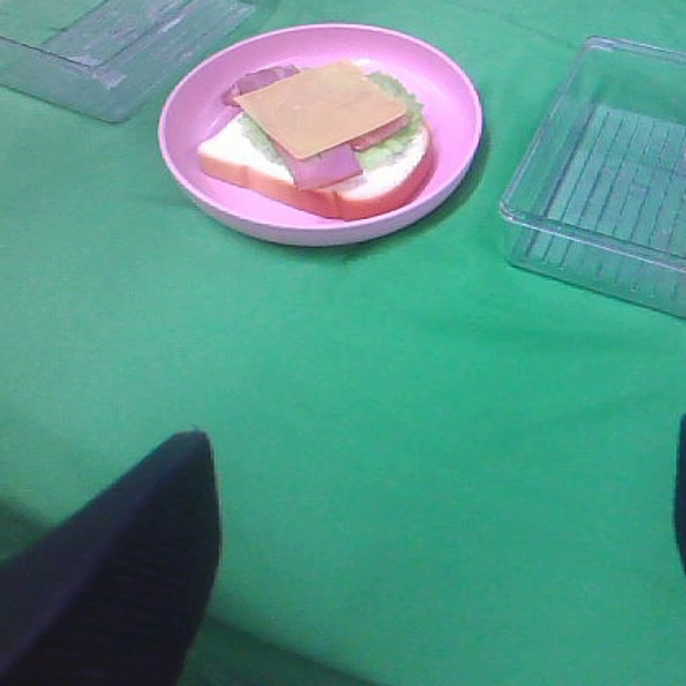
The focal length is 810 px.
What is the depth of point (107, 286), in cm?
46.5
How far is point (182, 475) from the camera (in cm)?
10.4
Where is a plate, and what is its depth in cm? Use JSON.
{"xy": [195, 114], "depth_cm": 53.9}
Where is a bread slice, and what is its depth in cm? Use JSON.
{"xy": [242, 158], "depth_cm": 50.2}
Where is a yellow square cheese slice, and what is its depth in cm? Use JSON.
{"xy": [325, 106], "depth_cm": 52.1}
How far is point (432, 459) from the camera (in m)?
0.393
